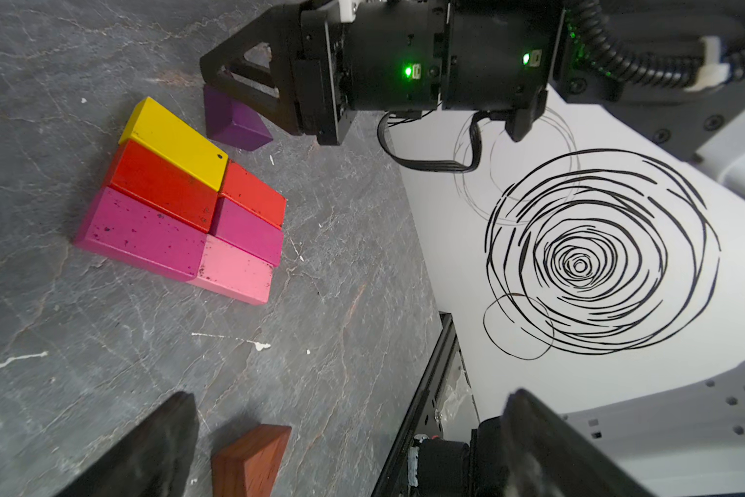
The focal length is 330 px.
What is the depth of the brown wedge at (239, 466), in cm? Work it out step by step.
Physical span ≈ 4.0 cm
Opposite edges: (211, 466), (280, 466)
Apparent span = 280 - 211 = 69 px
Distance = focal length * physical span / apparent span = 330 * 4.0 / 69 = 19.1 cm
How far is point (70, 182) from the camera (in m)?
0.167
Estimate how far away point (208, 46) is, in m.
0.266
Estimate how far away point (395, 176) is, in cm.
57.2
